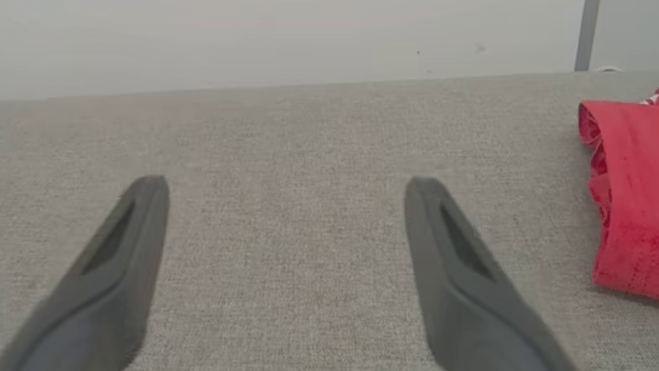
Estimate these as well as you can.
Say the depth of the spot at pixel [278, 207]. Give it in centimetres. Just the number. 31.6
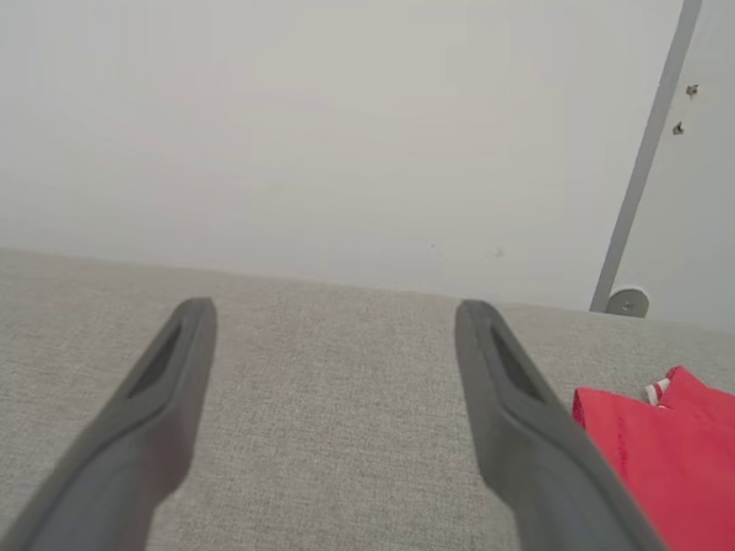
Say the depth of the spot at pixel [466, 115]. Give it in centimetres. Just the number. 53.3
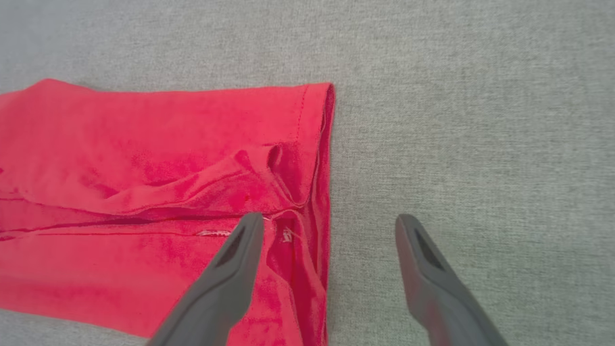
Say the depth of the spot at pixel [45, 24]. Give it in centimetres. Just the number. 31.1
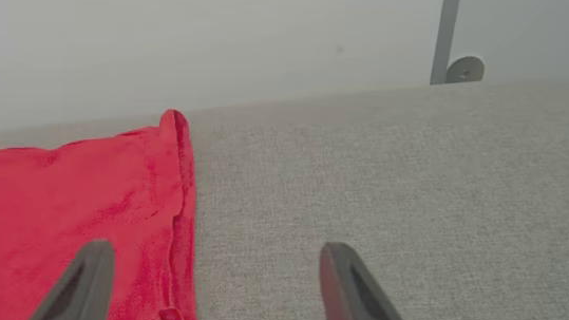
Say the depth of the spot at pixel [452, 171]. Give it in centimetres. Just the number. 33.3
